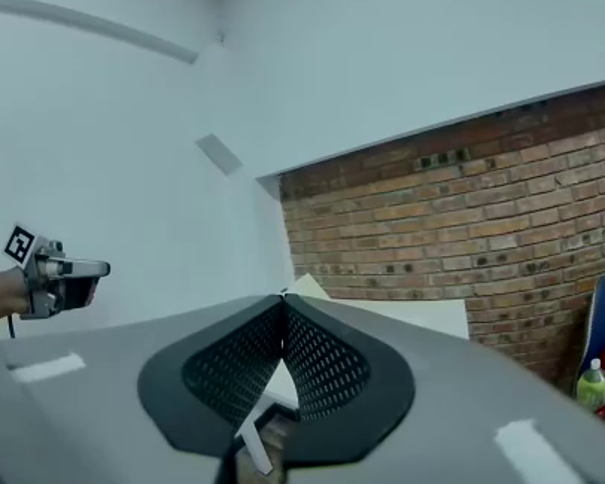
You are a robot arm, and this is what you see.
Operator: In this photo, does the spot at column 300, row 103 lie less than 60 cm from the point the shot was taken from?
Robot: No.
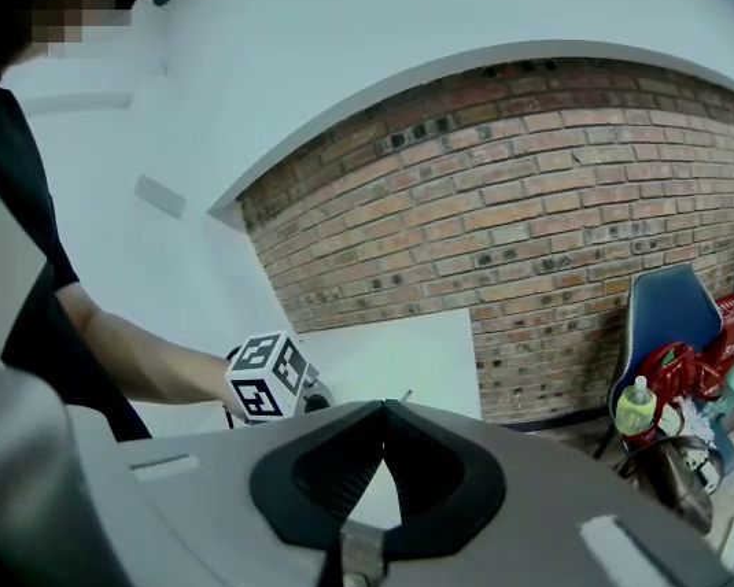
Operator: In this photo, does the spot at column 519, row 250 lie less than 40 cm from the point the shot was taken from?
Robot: No.
